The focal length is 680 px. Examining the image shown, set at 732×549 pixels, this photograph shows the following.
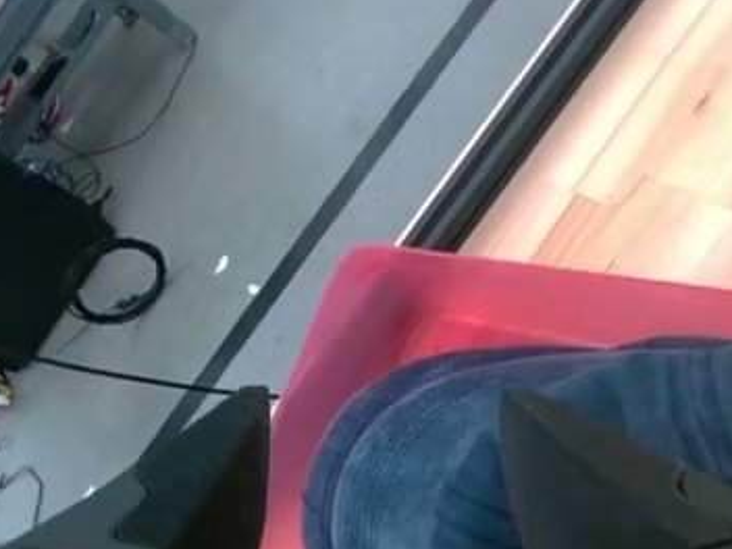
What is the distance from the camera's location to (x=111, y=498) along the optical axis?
66 mm

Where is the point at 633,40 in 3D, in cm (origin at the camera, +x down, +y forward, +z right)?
(-12.4, 36.9, 14.1)

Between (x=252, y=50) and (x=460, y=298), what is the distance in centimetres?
212.3

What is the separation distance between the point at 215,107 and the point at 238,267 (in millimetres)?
685

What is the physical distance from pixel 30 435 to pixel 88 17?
1393 millimetres

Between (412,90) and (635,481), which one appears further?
(412,90)

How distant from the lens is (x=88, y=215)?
2094mm

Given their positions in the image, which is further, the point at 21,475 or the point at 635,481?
the point at 21,475

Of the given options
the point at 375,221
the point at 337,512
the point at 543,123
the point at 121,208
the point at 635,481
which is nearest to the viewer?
the point at 635,481

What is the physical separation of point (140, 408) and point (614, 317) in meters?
1.717

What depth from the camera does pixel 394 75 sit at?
181.8 cm

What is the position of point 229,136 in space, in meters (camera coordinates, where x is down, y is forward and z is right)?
(-0.432, 2.106, -0.429)

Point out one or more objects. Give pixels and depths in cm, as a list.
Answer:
- dark blue hat [427, 466]: 23.2 cm

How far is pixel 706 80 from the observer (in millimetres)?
335

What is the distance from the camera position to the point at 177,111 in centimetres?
234.6

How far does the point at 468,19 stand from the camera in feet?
5.790

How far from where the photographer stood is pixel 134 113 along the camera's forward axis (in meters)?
2.390

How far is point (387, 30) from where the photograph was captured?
6.303ft
